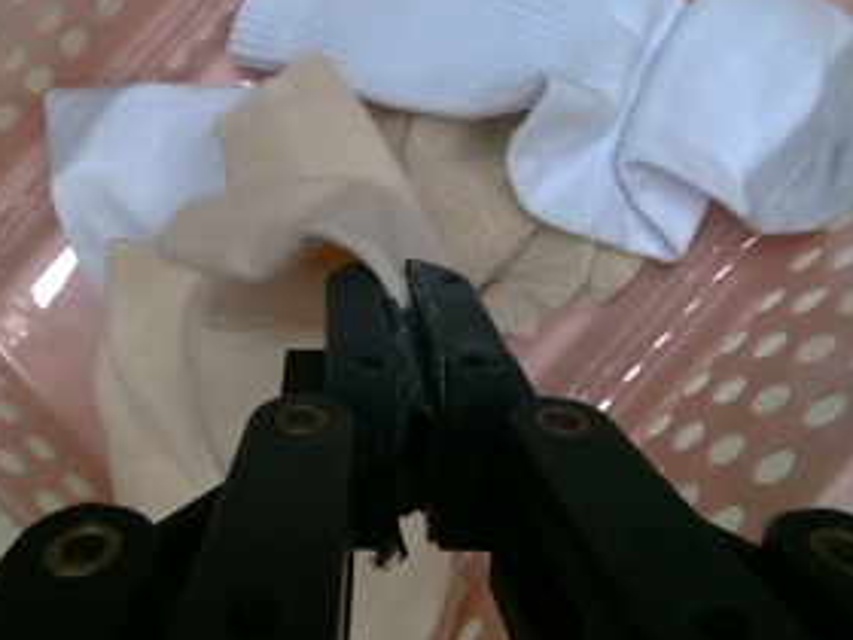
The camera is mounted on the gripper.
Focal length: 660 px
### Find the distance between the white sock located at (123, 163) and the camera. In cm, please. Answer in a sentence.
The depth at the white sock located at (123, 163) is 19.3 cm.

